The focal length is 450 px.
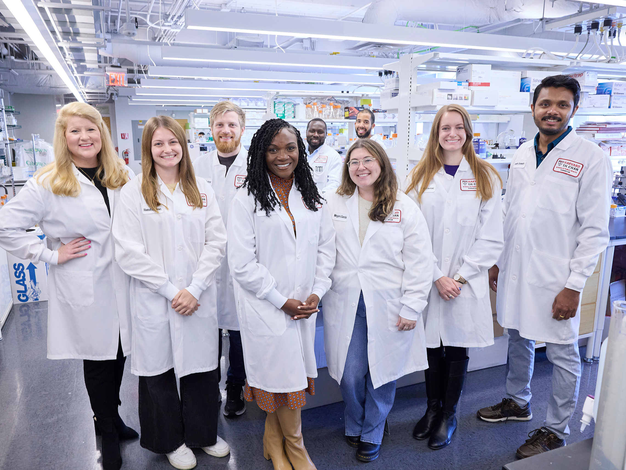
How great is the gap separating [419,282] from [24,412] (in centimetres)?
234

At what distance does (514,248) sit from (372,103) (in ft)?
23.3

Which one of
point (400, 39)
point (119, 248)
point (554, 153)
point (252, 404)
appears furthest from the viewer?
point (400, 39)

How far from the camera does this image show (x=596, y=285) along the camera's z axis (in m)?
3.02

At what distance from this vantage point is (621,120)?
4.25 meters

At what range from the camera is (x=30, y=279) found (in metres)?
4.12

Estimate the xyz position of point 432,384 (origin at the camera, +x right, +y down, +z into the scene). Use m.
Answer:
(0.61, 0.76, 2.29)

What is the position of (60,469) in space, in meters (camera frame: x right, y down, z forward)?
(-1.19, 1.10, 2.06)

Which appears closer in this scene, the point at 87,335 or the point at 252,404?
the point at 87,335

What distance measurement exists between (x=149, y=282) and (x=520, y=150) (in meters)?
1.93

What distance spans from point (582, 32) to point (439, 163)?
20.0 ft

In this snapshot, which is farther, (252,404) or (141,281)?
(252,404)

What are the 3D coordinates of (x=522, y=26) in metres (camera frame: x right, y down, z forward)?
(3.61, -3.60, 7.83)

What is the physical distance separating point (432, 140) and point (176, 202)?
4.09ft

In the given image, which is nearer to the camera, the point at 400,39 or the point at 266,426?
the point at 266,426

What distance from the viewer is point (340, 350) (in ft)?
6.69

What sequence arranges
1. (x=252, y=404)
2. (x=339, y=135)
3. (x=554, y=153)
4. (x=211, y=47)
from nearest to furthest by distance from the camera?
(x=554, y=153) → (x=252, y=404) → (x=339, y=135) → (x=211, y=47)

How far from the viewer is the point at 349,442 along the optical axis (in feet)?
7.42

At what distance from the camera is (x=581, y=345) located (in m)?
3.32

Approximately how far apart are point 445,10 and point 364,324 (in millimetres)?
5164

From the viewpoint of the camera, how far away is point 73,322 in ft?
6.42

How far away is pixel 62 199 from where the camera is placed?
6.16 ft

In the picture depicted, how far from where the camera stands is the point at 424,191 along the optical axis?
7.19 ft
